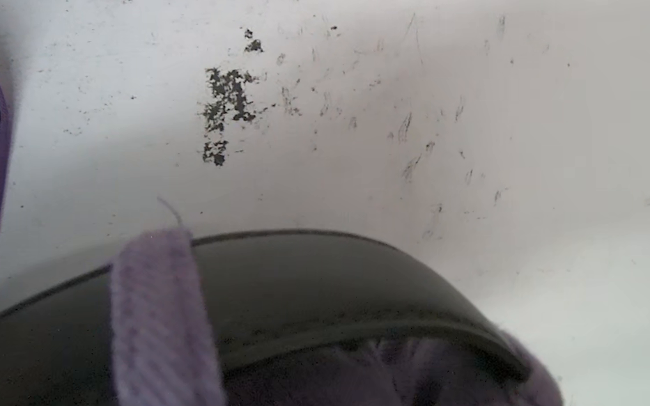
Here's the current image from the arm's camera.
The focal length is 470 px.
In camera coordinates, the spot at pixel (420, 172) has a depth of 22.7 cm.
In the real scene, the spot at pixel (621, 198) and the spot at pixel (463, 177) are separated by 8.0 cm, point to point.
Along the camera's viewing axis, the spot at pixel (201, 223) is 23.5 cm out.
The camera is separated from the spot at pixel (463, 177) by 22.4 cm.
